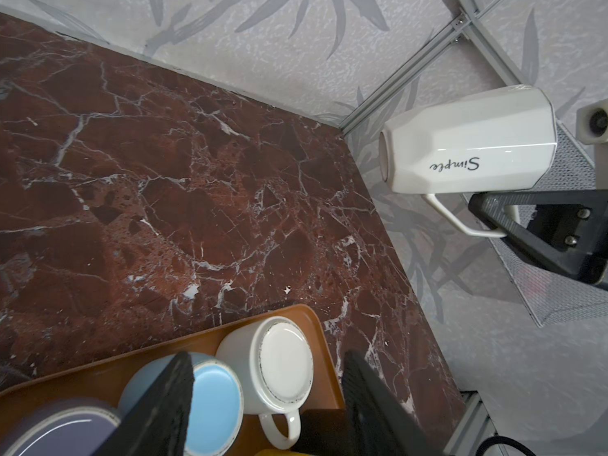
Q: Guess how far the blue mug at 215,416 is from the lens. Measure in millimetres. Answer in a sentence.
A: The depth of the blue mug at 215,416 is 198mm.
